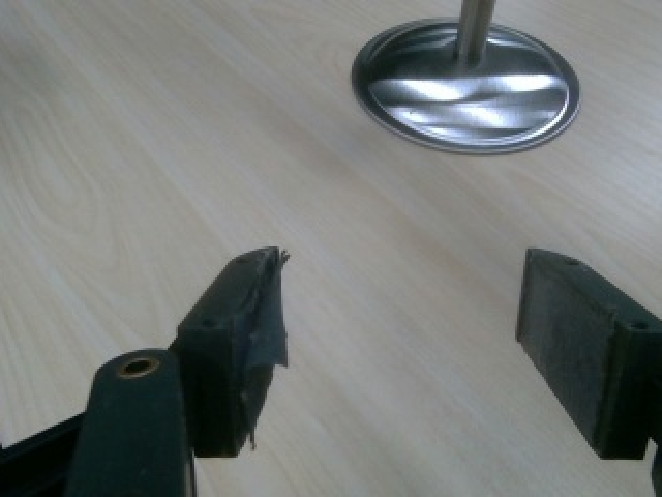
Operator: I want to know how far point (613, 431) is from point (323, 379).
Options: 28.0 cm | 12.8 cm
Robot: 12.8 cm
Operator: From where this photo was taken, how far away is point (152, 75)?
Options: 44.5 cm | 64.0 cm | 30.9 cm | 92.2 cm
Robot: 30.9 cm
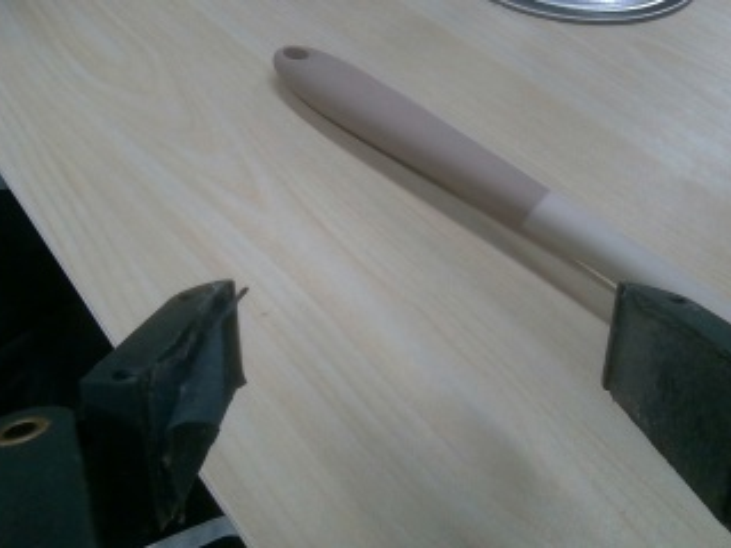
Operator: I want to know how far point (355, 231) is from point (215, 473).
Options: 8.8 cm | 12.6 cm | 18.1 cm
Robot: 8.8 cm
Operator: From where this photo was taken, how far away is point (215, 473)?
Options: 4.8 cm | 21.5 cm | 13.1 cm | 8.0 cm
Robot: 13.1 cm
